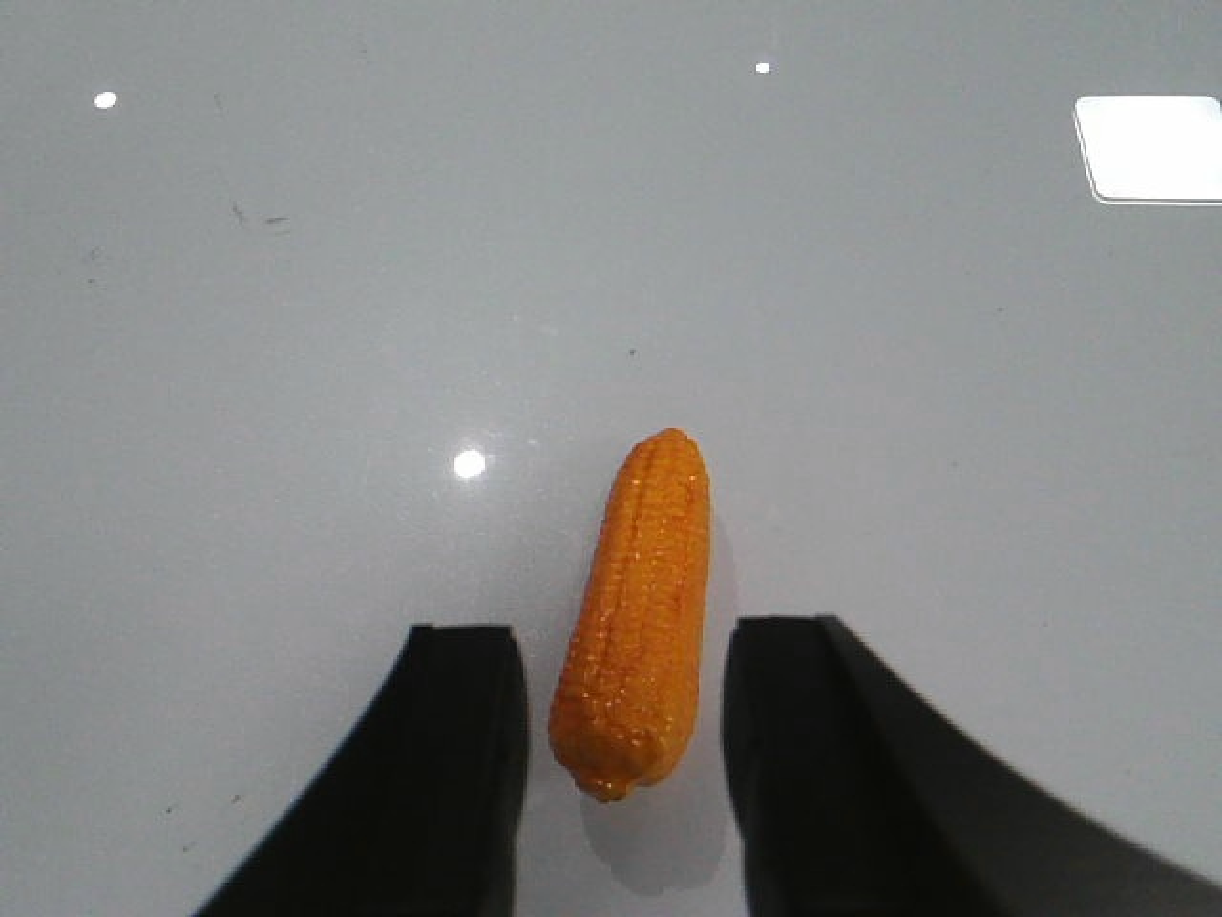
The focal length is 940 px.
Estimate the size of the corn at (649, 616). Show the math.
Physical size ~ 12.9 cm
Edge pixels: (599, 799), (697, 447)
Size in pixels = sqrt((697 - 599)**2 + (799 - 447)**2) = 365 px
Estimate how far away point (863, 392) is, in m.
0.40
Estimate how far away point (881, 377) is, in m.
0.40
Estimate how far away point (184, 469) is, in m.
0.40
